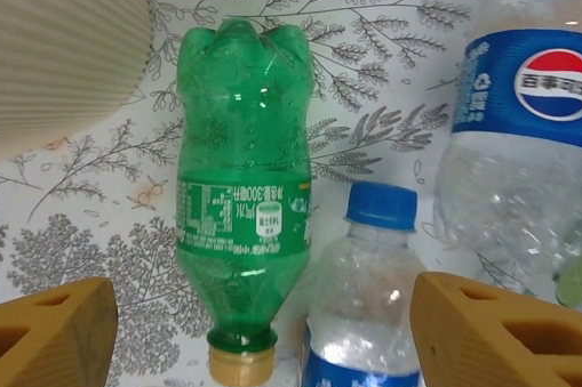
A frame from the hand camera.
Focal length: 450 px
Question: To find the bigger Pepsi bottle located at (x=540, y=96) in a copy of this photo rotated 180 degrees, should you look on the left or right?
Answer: left

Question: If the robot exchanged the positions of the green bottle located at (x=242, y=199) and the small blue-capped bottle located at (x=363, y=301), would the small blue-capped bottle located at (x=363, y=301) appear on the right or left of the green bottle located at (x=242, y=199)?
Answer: left

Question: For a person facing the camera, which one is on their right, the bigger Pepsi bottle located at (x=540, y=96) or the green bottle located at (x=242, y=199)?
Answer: the green bottle

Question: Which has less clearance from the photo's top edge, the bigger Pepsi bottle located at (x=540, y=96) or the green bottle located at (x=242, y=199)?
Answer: the bigger Pepsi bottle

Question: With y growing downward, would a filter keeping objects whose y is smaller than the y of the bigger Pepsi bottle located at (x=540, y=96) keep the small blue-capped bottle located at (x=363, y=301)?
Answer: no

